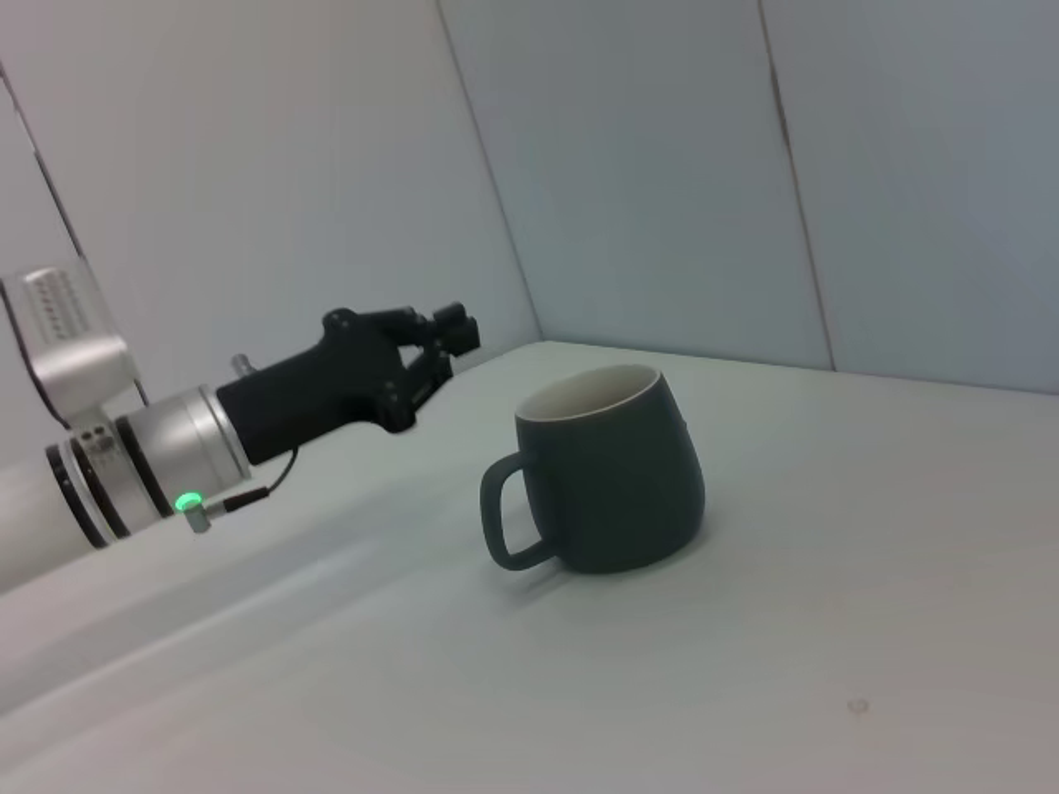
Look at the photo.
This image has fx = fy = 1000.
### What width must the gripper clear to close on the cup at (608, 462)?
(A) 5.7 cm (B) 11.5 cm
B

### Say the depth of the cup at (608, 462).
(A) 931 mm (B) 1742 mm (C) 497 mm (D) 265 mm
C

